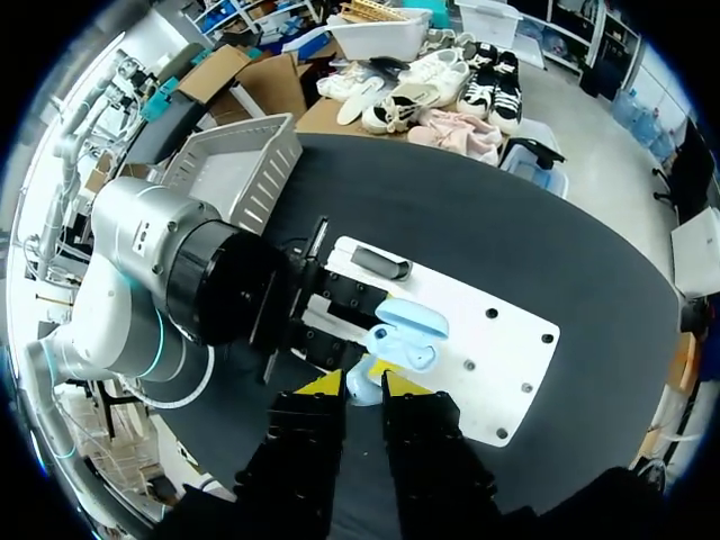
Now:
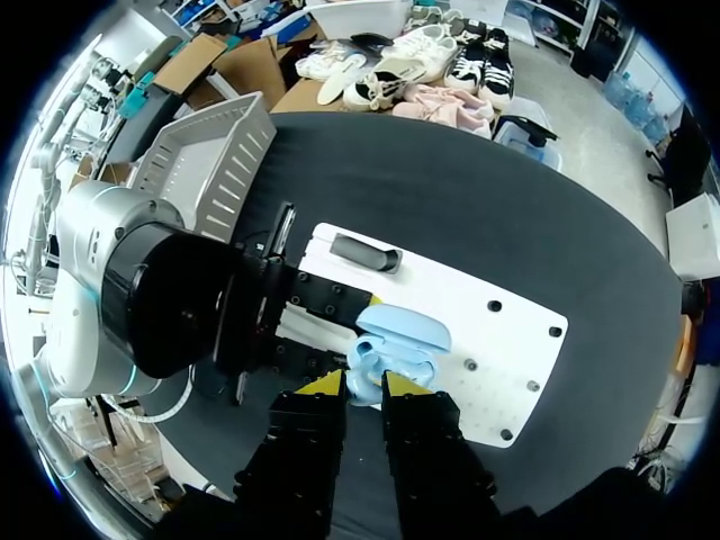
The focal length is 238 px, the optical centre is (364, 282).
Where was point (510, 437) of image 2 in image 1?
[505, 435]
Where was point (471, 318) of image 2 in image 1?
[471, 323]
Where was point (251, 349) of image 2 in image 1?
[285, 331]
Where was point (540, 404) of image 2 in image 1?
[534, 405]
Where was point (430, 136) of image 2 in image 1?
[440, 162]
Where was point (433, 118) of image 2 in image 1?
[445, 143]
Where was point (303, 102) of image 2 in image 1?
[324, 122]
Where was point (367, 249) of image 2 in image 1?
[382, 260]
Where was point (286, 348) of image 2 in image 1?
[315, 333]
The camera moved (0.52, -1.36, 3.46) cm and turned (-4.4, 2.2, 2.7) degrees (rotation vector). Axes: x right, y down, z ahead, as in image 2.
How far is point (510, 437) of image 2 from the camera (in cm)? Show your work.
Match in image 1: (505, 435)
Lens distortion: too large to triangulate
Depth ≈ 17.7 cm
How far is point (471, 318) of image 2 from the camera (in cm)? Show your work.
Match in image 1: (471, 323)
Lens distortion: too large to triangulate
Depth ≈ 20.8 cm
